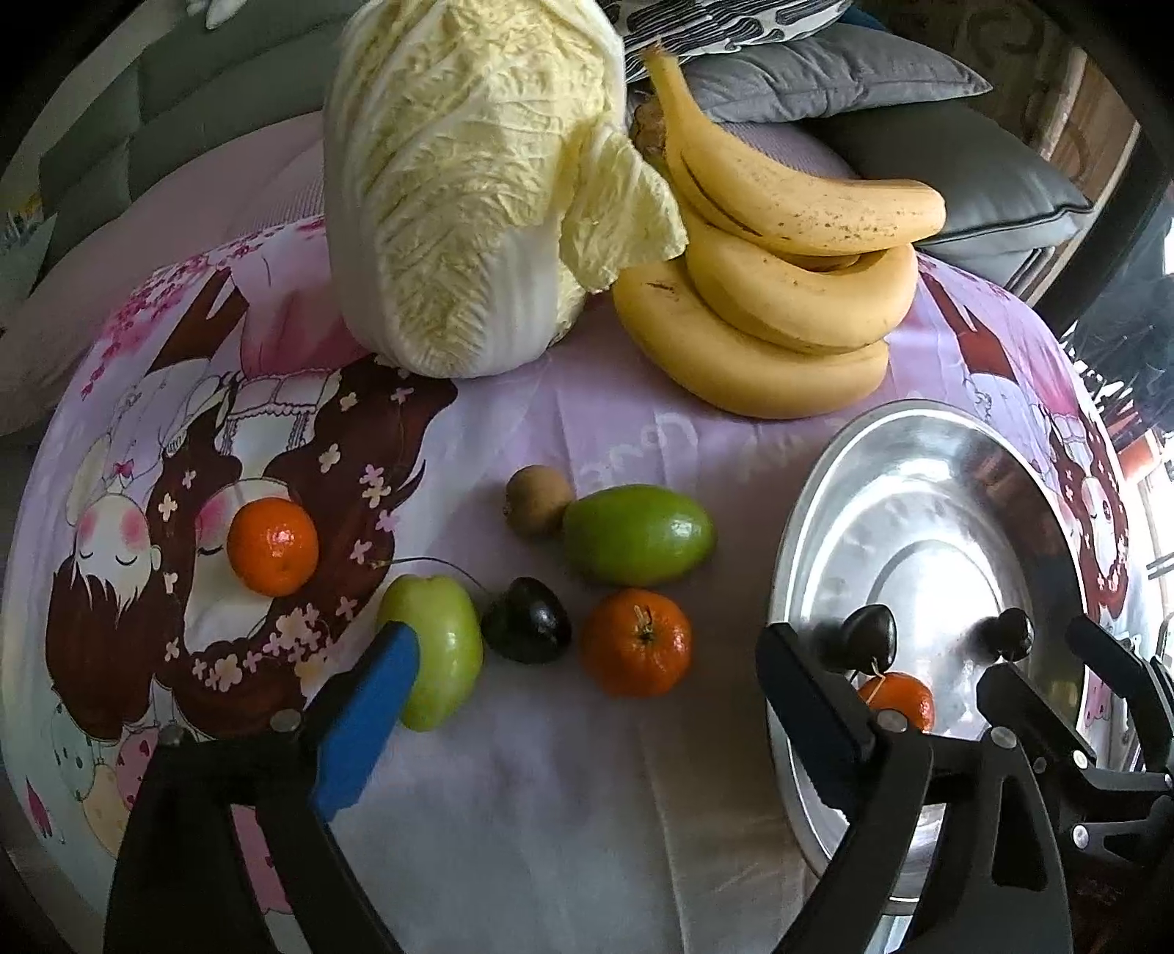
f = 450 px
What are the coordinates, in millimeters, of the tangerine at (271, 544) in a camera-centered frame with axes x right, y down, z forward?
(-120, 15, 141)
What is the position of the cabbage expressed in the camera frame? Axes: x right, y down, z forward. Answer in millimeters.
(-26, -87, 101)
